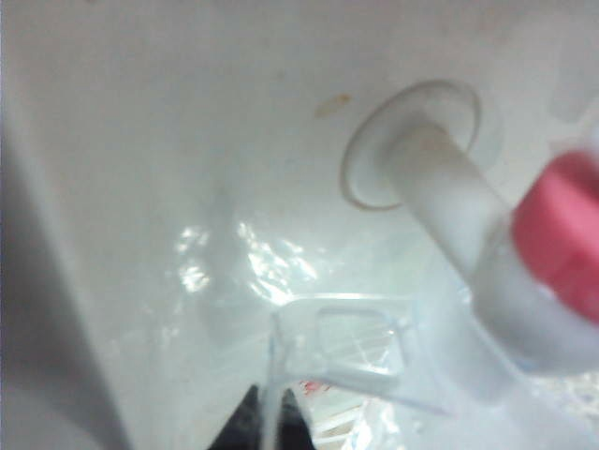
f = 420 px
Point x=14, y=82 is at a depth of 8.4 centimetres.
